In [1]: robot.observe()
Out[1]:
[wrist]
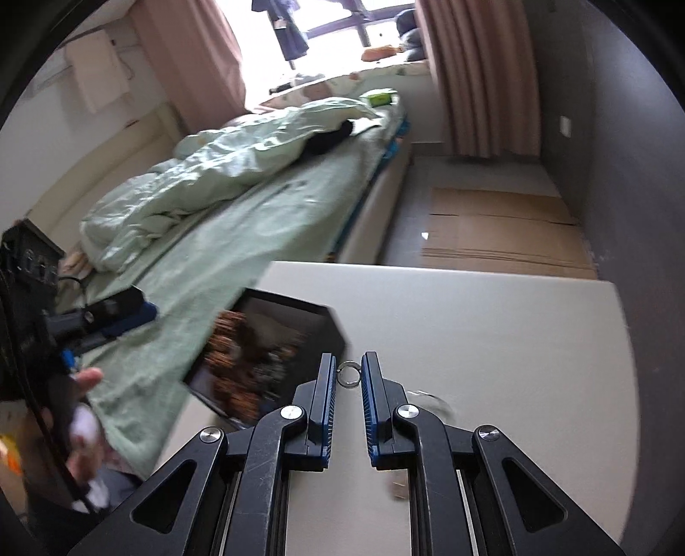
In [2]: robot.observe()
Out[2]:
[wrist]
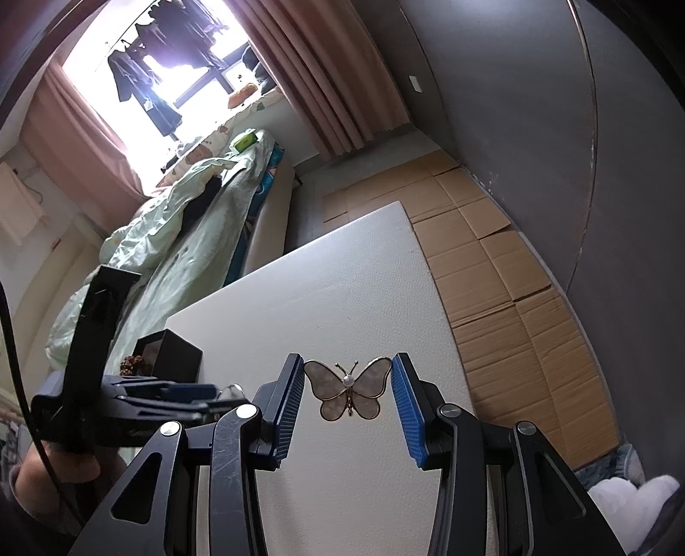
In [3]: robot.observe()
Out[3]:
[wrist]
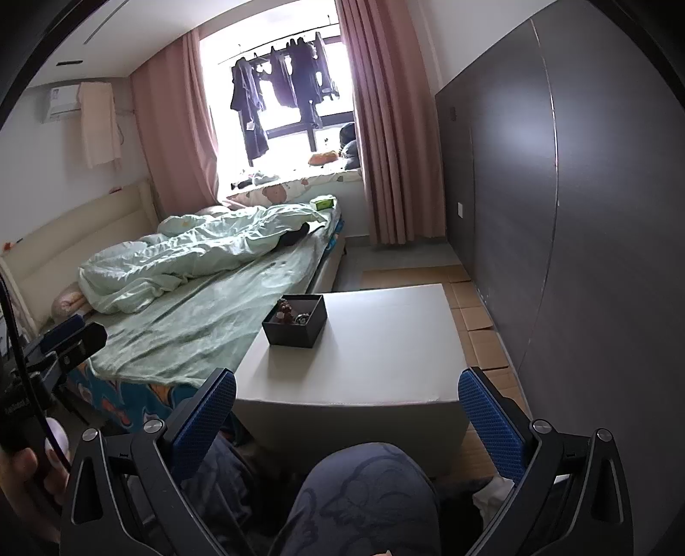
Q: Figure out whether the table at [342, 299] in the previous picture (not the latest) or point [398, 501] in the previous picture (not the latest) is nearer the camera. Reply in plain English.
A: In the depth comparison of point [398, 501] in the previous picture (not the latest) and the table at [342, 299] in the previous picture (not the latest), the closer one is point [398, 501] in the previous picture (not the latest).
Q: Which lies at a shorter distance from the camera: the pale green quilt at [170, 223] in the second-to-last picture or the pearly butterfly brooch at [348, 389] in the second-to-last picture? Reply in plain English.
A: Between the pale green quilt at [170, 223] in the second-to-last picture and the pearly butterfly brooch at [348, 389] in the second-to-last picture, the one that comes first in depth is the pearly butterfly brooch.
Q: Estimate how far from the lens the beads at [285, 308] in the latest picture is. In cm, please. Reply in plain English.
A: Measured from the camera, the beads at [285, 308] in the latest picture is 52.2 cm away.
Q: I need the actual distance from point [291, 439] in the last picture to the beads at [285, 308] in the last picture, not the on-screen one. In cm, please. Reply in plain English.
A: The distance of point [291, 439] in the last picture from the beads at [285, 308] in the last picture is about 26.9 cm.
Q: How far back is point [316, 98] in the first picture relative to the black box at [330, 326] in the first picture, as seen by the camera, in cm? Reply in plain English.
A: Relative to the camera, point [316, 98] in the first picture is deeper than the black box at [330, 326] in the first picture by 123.6 cm.
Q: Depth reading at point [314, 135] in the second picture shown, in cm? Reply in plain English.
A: Point [314, 135] in the second picture shown has a depth from the camera of 140.1 cm.
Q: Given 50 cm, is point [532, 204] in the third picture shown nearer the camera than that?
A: nope
